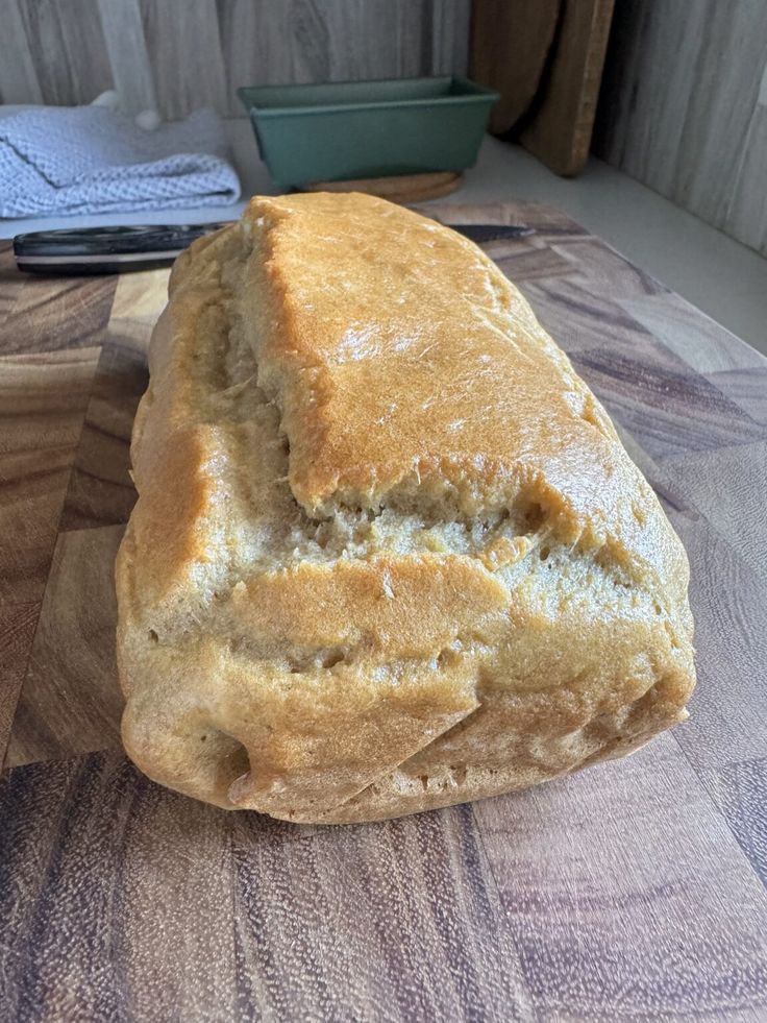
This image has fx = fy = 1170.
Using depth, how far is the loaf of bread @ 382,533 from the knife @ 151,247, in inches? 8.8 in
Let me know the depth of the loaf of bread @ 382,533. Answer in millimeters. 291 mm
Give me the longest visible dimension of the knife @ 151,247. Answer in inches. 8.0 in
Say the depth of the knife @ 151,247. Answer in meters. 0.462 m
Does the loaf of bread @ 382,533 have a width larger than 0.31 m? no
